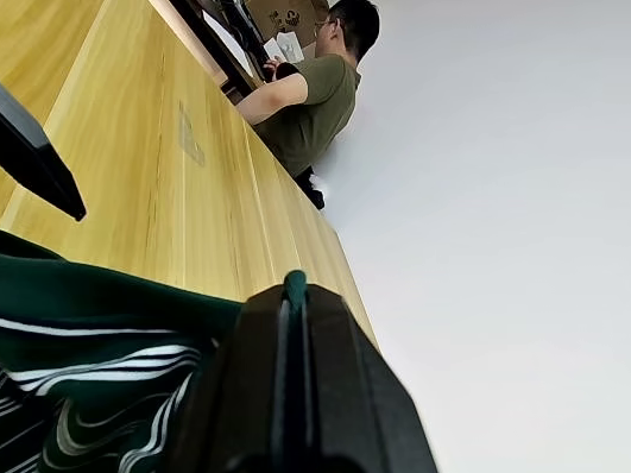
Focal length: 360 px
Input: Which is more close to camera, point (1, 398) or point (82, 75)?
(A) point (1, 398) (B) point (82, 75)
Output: A
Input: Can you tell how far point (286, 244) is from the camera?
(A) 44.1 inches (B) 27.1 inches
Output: B
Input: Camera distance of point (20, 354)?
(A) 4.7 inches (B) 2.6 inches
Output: A
